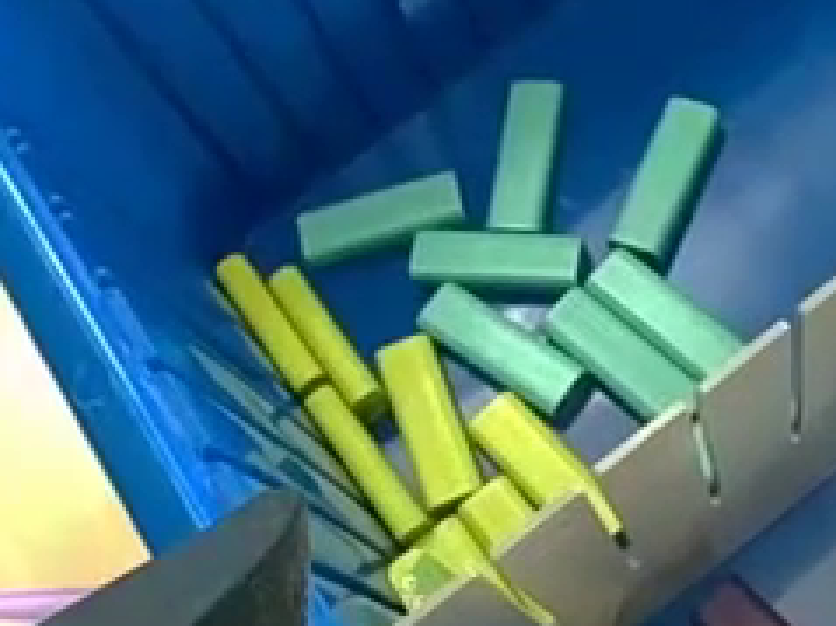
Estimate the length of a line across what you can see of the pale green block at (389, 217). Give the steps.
Real size ≈ 7.4 cm
Edge pixels: (302, 242), (460, 197)
Apparent size = √((460 - 302)² + (242 - 197)²) = 164 px
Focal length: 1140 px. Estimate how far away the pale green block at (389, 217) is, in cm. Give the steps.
Distance from the camera = focal length × real size / apparent size = 1140 × 7.4 / 164 = 51.4 cm
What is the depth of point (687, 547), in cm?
38.1
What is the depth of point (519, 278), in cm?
48.4
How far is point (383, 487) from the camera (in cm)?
45.2
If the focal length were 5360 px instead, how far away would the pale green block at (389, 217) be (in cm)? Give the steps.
Distance from the camera = focal length × real size / apparent size = 5360 × 7.4 / 164 = 241.9 cm
